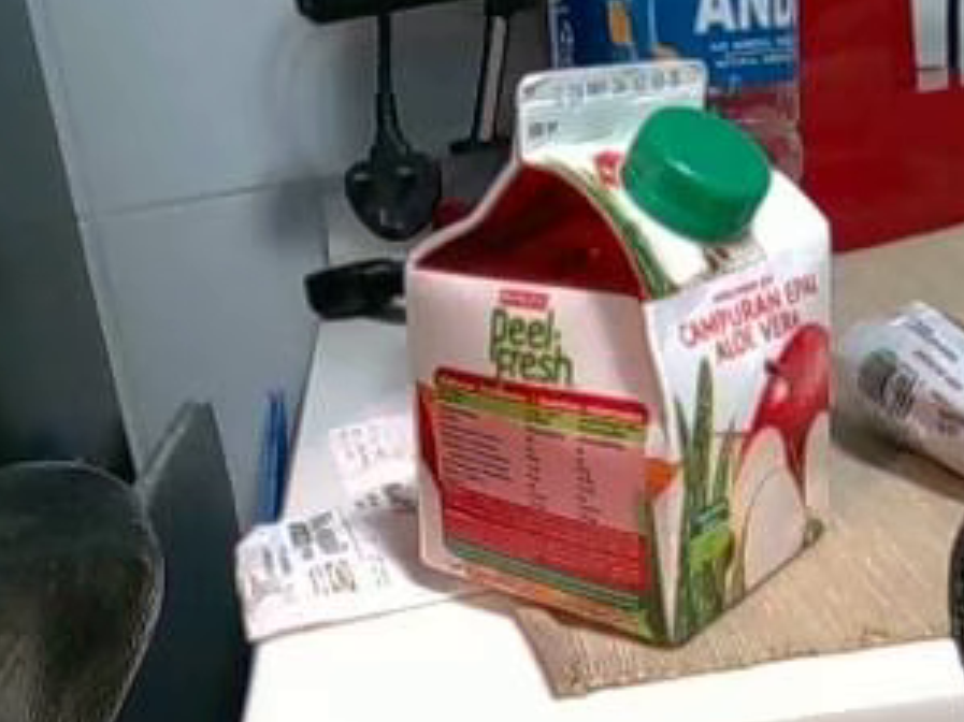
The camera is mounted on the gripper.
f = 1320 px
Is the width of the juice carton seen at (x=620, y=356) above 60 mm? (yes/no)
yes
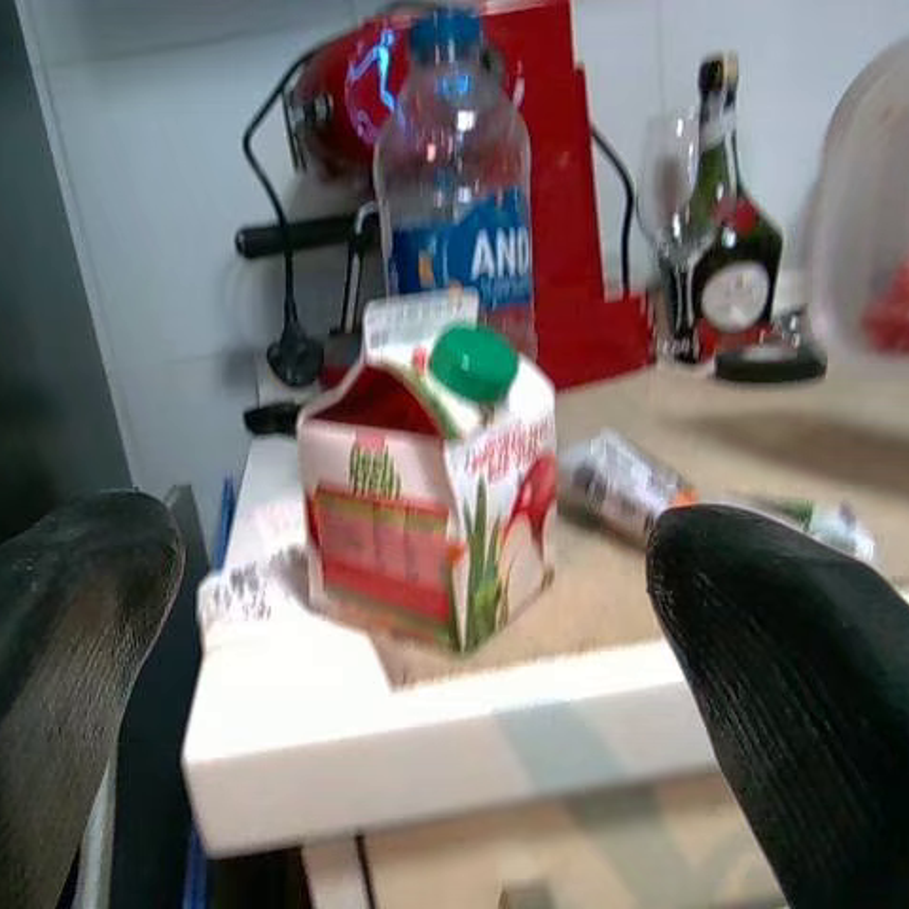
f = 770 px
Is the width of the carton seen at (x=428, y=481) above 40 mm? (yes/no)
yes
